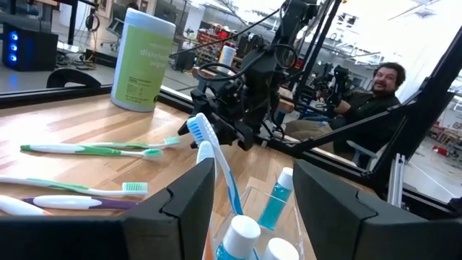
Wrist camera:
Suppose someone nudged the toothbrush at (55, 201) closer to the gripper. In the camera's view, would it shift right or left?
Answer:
Right.
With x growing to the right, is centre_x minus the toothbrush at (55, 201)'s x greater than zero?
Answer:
Yes.
